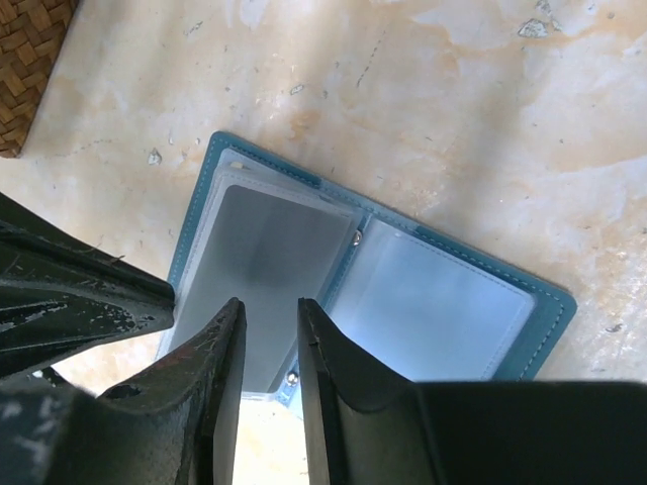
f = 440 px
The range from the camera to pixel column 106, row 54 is 21.9 cm.
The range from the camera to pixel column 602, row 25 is 14.1 cm.
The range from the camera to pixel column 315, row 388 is 9.4 cm.
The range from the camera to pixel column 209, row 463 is 7.6 cm.
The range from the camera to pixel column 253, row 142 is 19.3 cm.
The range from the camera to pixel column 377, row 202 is 17.5 cm.
